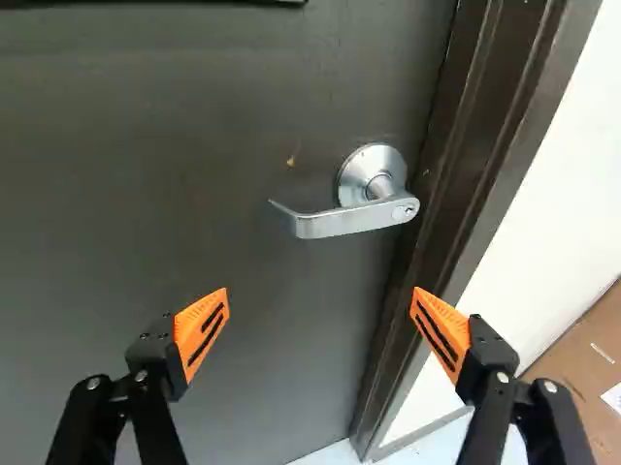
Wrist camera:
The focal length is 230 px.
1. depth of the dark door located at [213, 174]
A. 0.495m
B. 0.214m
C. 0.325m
B. 0.214m
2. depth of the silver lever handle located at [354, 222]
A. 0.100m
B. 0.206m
B. 0.206m
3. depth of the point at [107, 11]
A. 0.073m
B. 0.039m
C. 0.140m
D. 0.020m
C. 0.140m
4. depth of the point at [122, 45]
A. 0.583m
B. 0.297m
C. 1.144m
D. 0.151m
D. 0.151m
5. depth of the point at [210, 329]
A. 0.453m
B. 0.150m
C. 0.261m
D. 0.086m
B. 0.150m
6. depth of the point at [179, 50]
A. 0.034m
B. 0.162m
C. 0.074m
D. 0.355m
B. 0.162m
